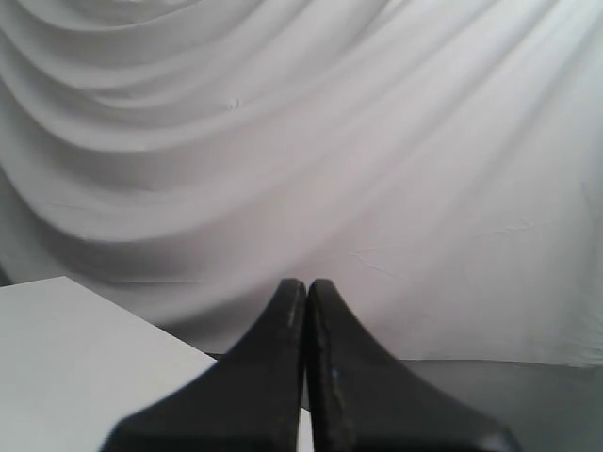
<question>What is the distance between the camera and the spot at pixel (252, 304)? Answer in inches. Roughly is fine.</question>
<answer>Roughly 40in from the viewpoint.</answer>
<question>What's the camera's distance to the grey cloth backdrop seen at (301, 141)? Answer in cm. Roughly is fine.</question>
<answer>Depth: 94cm.</answer>
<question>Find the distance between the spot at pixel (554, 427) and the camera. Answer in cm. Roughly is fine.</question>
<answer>Looks like 84cm.</answer>
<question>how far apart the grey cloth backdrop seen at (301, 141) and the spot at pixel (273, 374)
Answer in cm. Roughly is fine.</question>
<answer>~88cm</answer>
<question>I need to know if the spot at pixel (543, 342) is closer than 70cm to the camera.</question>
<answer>No</answer>
